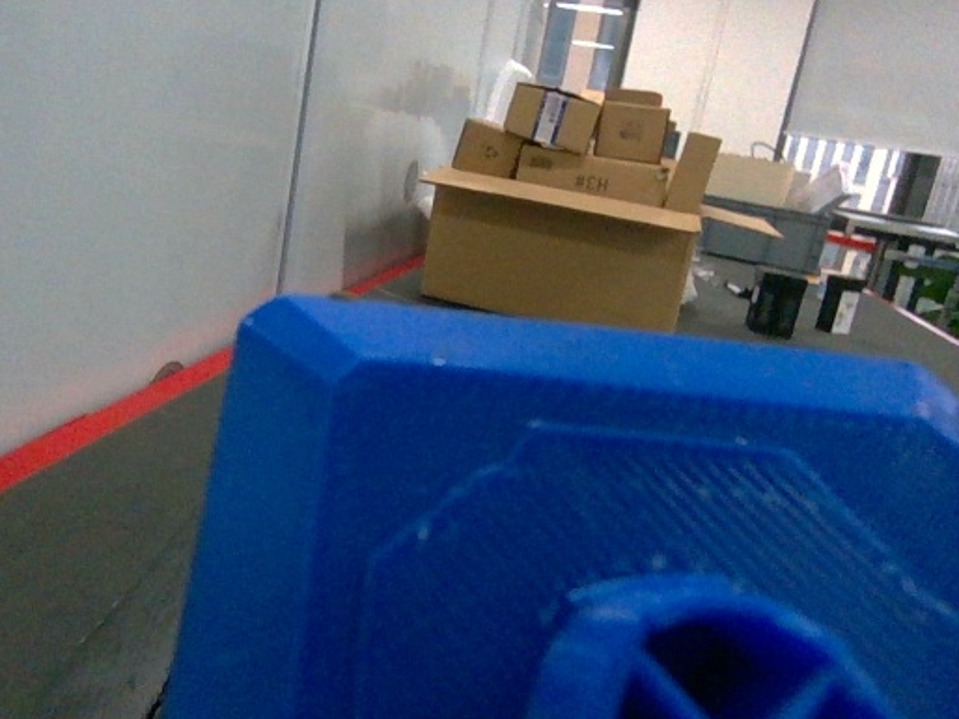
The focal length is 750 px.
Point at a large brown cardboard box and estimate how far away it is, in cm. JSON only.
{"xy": [487, 150], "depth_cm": 147.7}
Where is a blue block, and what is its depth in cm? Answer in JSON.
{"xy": [366, 411], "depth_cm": 7.0}
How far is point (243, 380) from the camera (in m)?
0.09
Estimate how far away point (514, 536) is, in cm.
7.1
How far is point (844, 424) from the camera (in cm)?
7.4
